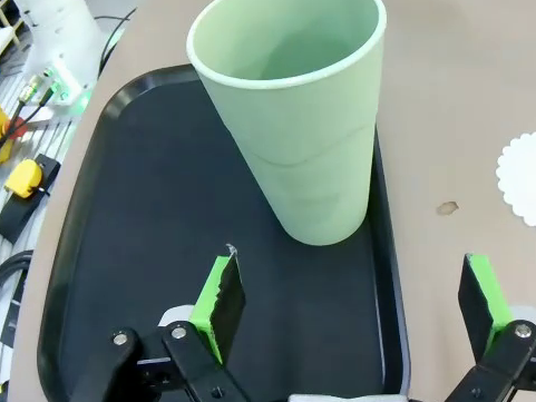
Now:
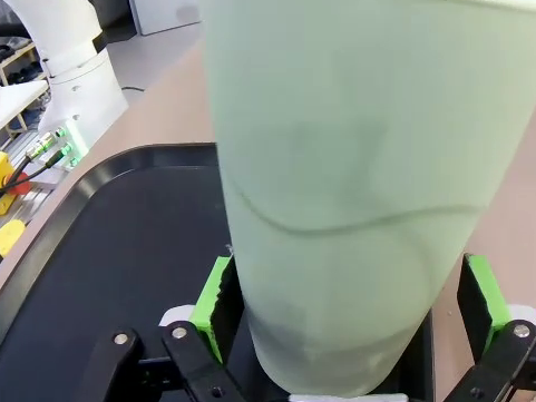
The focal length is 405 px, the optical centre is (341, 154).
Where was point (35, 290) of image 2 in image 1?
[93, 201]
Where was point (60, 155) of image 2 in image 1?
[51, 92]
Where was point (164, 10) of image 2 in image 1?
out of view
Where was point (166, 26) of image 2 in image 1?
out of view
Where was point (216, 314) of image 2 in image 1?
on the gripper
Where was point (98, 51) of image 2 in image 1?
out of view
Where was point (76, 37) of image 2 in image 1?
out of view
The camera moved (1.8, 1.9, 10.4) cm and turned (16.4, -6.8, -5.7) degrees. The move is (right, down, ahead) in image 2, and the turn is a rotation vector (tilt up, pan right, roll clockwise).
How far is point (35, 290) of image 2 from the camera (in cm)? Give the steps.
Same point in image 1: (93, 201)
Lens distortion: too large to triangulate
Depth: about 20.3 cm
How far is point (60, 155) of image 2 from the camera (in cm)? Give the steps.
Same point in image 1: (51, 92)
Lens distortion: too large to triangulate
Depth: about 52.9 cm
